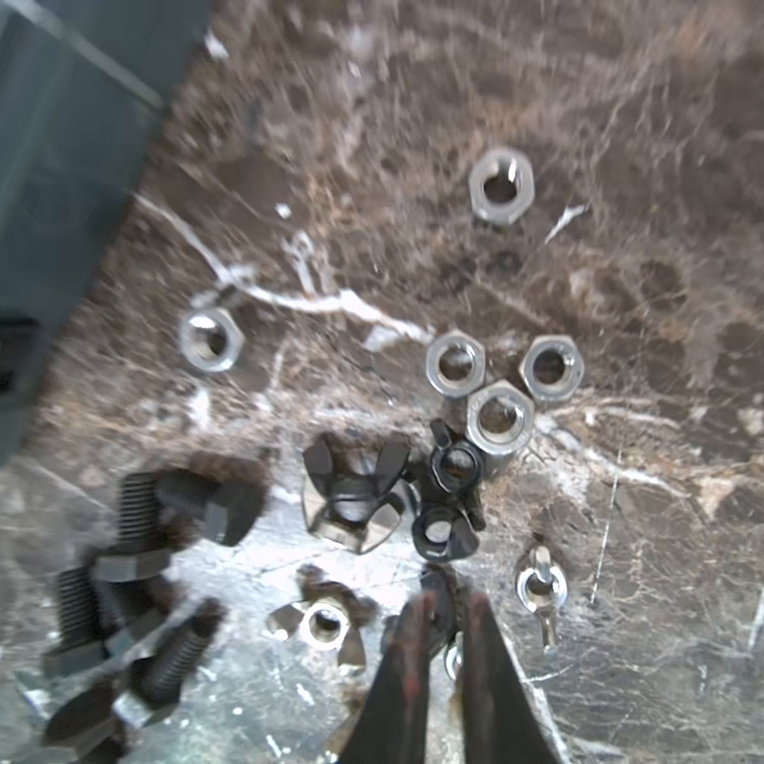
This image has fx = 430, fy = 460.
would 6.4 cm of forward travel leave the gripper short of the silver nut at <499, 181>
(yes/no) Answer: yes
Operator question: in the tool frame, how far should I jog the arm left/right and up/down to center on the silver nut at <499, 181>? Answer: right 18 mm, then up 78 mm
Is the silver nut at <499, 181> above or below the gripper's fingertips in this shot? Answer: above
